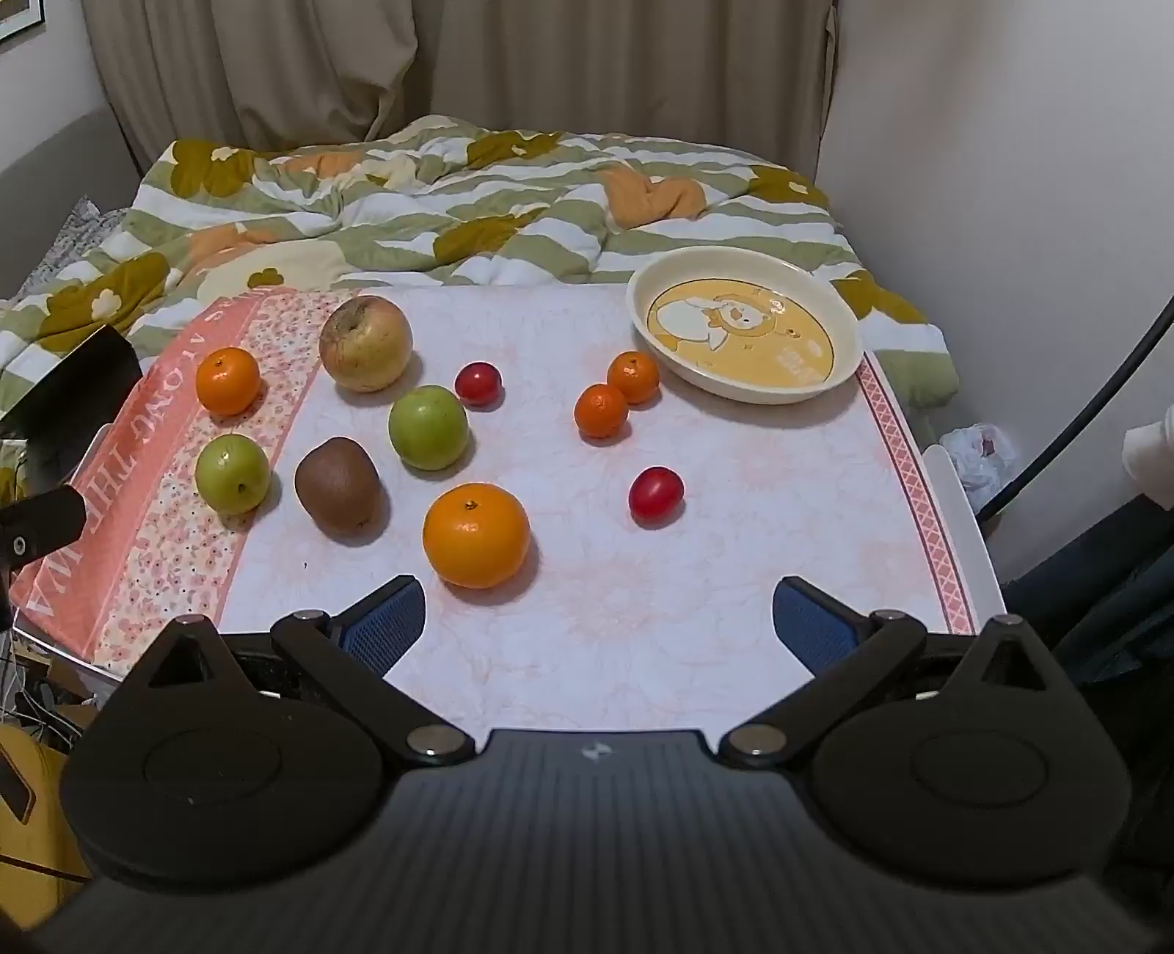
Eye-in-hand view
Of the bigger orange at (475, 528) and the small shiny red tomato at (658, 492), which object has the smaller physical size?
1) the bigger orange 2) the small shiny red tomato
2
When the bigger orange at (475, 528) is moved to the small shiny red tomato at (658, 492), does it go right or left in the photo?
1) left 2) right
2
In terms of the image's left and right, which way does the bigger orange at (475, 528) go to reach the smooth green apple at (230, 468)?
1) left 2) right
1
